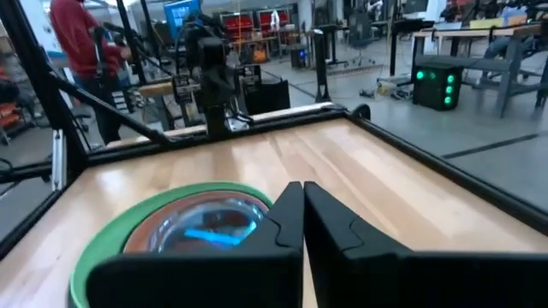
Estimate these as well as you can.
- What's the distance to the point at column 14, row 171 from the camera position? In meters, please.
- 0.671 meters
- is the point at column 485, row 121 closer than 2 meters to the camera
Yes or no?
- no
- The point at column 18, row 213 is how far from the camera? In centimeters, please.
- 56.7 centimeters
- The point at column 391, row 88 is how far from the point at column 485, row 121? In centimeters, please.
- 143.9 centimeters
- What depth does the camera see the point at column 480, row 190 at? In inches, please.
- 16.4 inches
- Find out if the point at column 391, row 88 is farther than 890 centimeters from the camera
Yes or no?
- no
